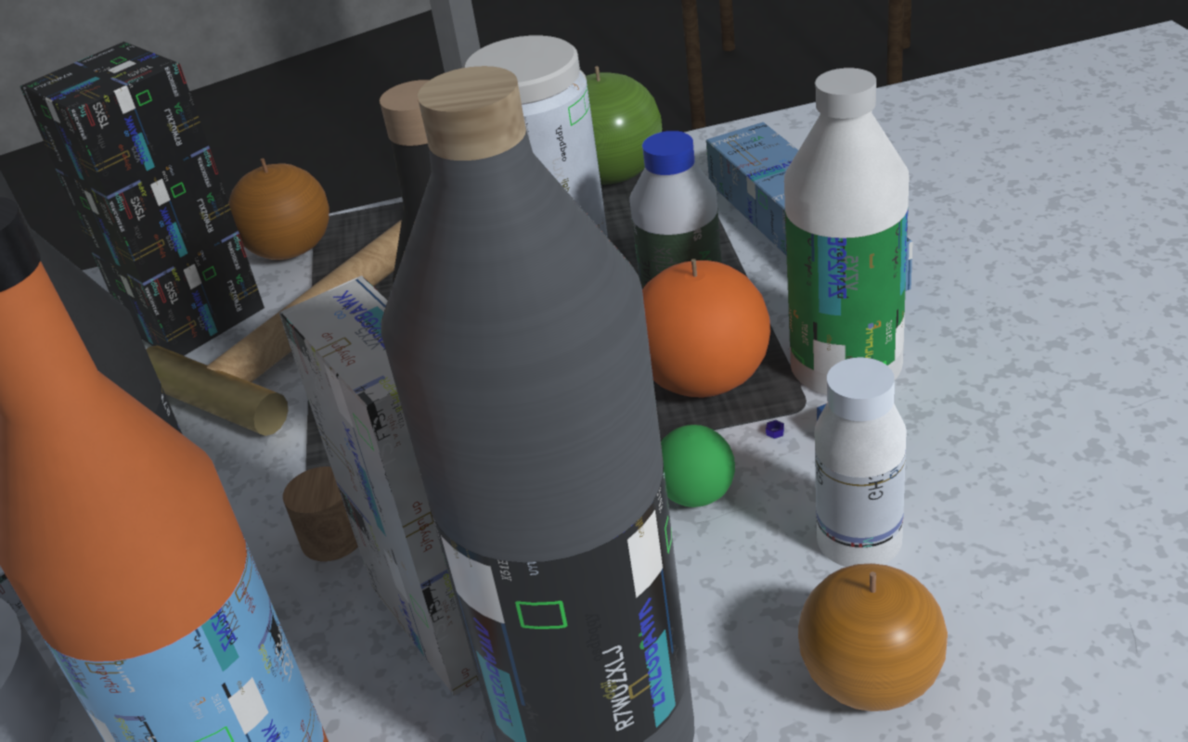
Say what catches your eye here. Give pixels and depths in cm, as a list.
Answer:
- cylinder (319, 515): 64.7 cm
- bottle (536, 434): 39.8 cm

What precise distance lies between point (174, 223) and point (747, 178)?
37.6 centimetres

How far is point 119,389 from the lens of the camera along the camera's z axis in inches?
16.40

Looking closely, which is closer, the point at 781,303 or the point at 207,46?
the point at 781,303

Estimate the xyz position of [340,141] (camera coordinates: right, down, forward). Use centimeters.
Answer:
(-54.2, -49.0, 269.0)

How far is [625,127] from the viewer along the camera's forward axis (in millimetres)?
892

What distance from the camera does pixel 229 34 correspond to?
2988 mm

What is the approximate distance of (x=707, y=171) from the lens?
3.097 ft

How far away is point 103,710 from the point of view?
1.473 feet

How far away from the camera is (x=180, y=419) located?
0.781 m

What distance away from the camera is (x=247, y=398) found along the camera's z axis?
74.5 centimetres

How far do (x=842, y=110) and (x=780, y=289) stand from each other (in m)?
0.199

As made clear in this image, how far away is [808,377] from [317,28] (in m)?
2.641

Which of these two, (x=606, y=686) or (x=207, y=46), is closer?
(x=606, y=686)

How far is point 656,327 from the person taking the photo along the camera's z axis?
694mm

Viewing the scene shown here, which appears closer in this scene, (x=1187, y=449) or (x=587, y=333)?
(x=587, y=333)

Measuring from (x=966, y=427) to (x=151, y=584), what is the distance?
17.51 inches

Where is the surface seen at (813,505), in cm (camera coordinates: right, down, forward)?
(11.4, 7.0, 65.5)
